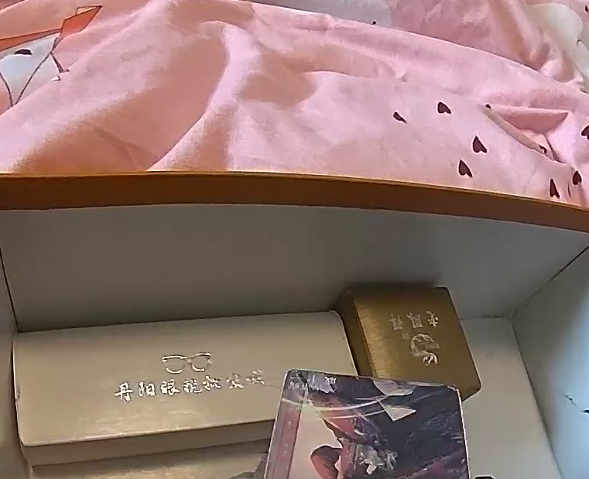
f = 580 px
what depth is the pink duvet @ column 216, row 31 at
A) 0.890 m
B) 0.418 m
B
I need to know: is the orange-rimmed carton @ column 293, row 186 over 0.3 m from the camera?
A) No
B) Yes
A
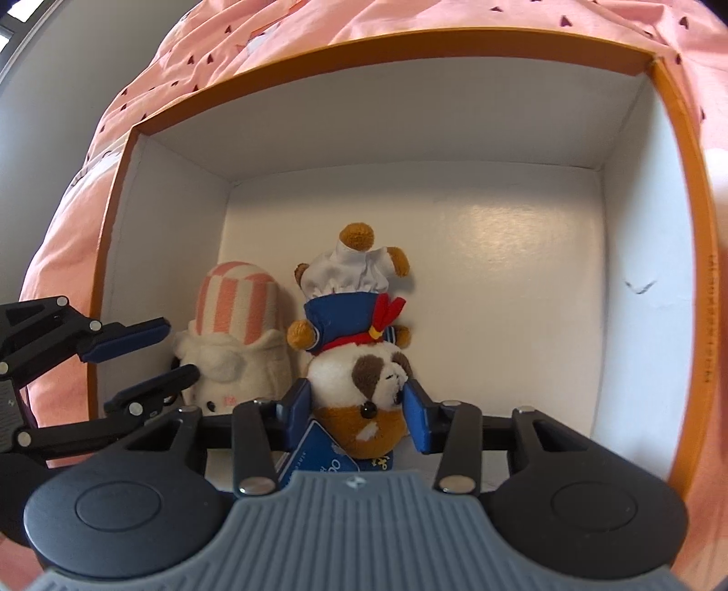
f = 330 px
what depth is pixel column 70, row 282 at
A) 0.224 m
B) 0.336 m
A
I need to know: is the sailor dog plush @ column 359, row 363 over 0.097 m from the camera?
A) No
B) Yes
B
